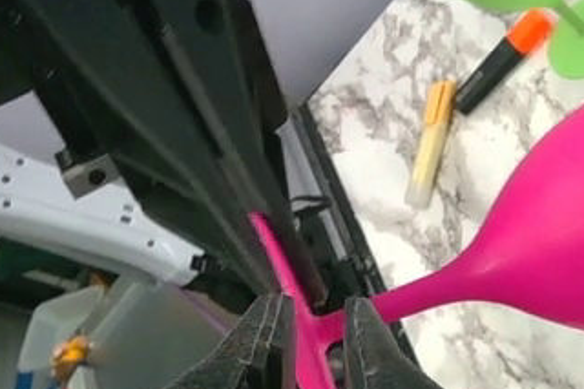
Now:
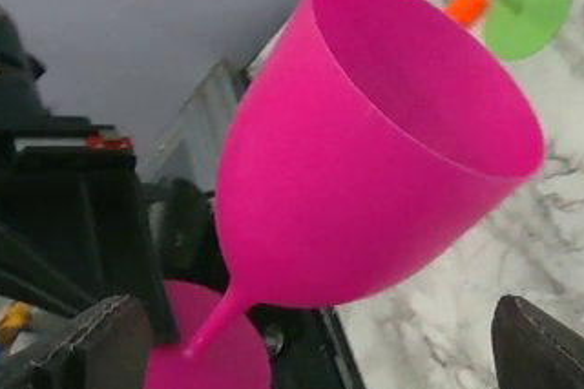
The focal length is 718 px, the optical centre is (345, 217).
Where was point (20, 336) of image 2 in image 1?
[79, 371]
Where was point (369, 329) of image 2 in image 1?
[439, 347]
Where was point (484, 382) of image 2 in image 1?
out of view
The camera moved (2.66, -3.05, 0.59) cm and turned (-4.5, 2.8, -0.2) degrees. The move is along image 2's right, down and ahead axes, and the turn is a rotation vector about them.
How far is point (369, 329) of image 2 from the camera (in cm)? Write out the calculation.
Match in image 1: (439, 347)
Lens distortion: small
Without the rotation = (439, 347) rotated by (4.5, -2.8, 0.2) degrees = (402, 289)
Parallax in y = 289 - 329 = -40 px
Pixels from centre = 289 - 217 = 72 px
Depth = (focal length * move down - pixels from centre * move ahead) / parallax = (718 * (-3.05) - 72 * 0.59) / (-40) = (-2189.9 - 42.48) / (-40) = -2232.38 / (-40) = 55.8 cm
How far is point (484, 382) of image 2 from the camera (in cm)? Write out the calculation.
Match in image 1: out of view, so can't triangulate
Depth: about 47.9 cm
